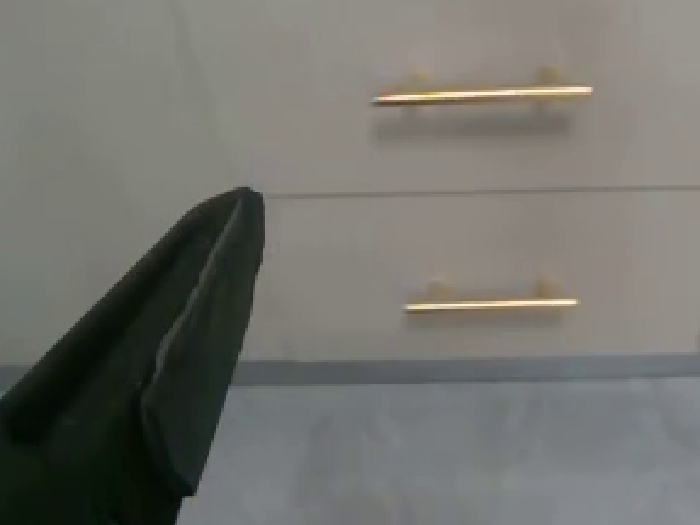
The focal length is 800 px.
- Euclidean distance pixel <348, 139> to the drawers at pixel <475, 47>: 12.8 cm
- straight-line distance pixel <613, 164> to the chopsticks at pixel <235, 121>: no chopsticks in view
